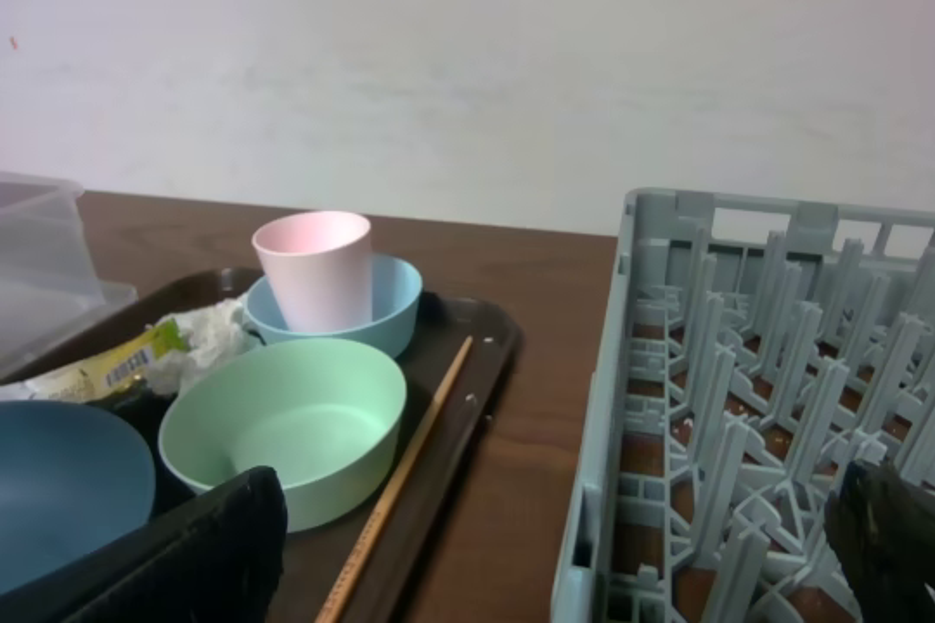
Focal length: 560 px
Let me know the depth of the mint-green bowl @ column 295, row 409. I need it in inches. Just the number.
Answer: 13.4
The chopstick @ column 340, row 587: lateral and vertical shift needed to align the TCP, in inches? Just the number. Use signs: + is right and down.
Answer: (-3.7, 5.7)
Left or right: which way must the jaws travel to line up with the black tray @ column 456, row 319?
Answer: left
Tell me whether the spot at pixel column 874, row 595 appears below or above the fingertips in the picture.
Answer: below
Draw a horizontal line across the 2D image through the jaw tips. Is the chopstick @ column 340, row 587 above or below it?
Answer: below
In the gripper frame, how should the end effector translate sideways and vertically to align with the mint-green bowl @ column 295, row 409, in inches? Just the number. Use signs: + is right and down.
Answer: (-6.1, 4.9)
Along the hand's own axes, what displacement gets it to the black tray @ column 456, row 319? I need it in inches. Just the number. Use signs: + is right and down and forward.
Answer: (-3.0, 4.8, 13.1)
